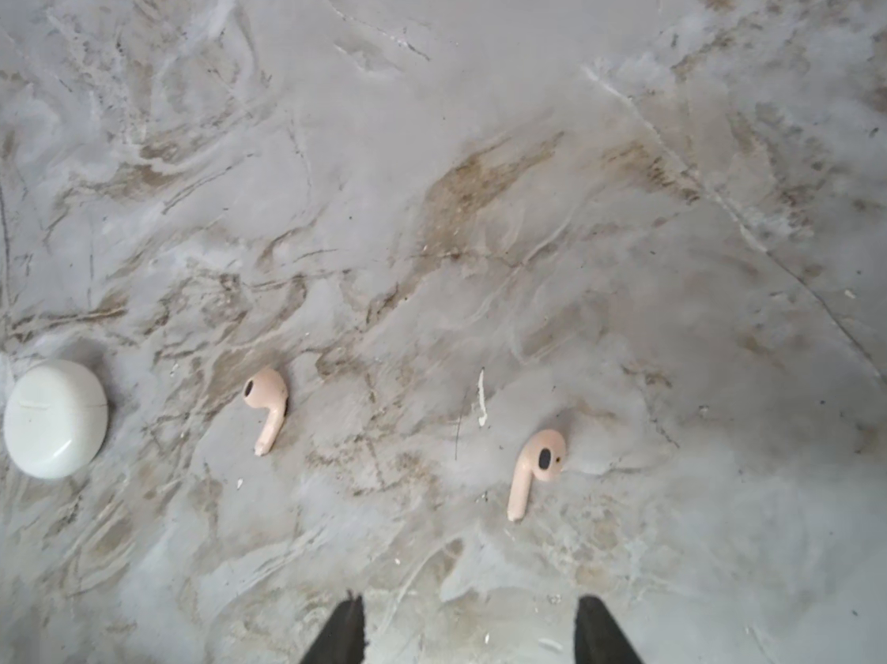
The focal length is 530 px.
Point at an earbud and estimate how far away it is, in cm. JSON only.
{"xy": [531, 467], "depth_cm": 17.6}
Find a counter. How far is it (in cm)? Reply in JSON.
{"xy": [790, 268], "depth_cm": 16.6}
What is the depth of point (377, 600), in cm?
19.8
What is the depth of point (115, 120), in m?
0.266
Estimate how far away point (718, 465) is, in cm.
16.7
